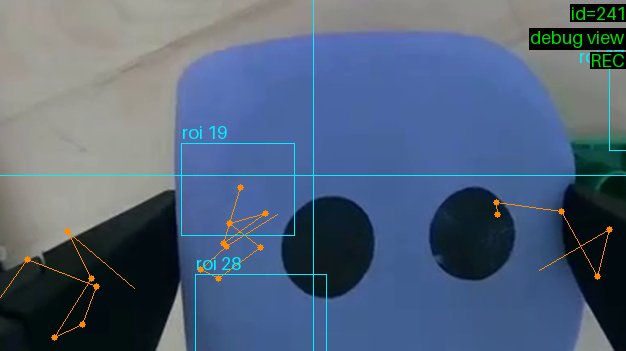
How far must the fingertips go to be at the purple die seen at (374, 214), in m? 0.012 meters
